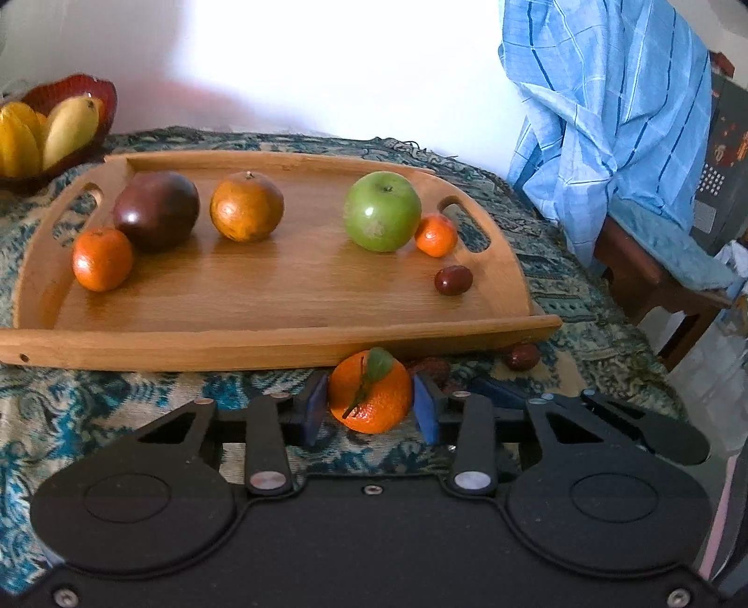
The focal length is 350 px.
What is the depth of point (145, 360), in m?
0.144
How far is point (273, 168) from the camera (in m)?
0.343
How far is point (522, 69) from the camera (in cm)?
50.0
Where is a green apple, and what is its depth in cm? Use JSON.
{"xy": [383, 206], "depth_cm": 23.6}
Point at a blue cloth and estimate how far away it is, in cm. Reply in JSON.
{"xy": [614, 79], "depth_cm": 50.0}
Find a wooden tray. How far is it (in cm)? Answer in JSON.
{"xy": [297, 298], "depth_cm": 21.4}
